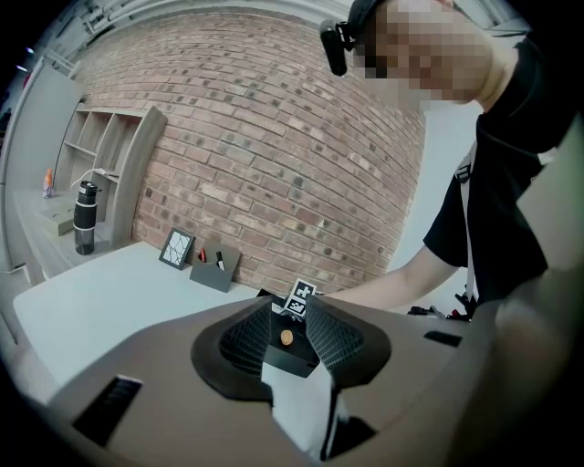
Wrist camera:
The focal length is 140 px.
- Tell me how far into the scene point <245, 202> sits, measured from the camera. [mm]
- 535 mm.
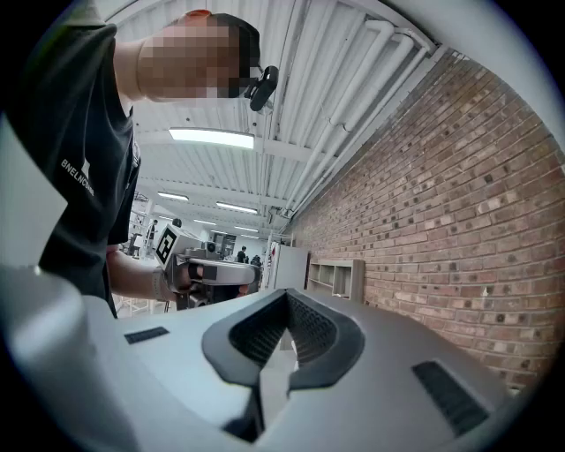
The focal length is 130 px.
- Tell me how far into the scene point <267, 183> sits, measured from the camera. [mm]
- 2905 mm.
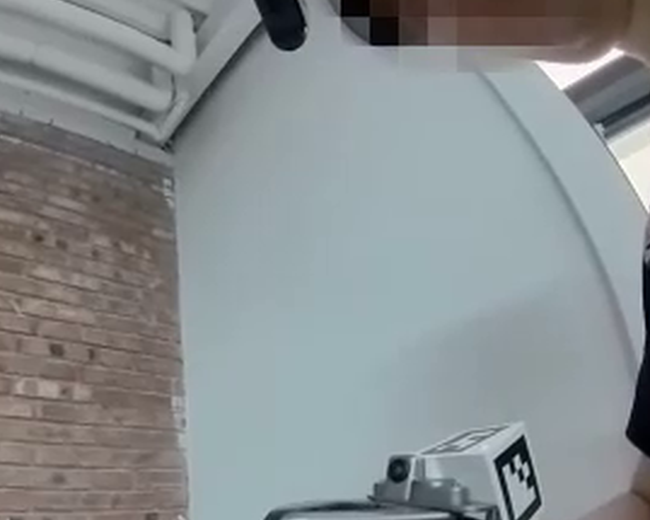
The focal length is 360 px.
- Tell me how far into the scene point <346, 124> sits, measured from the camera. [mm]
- 1082 mm.
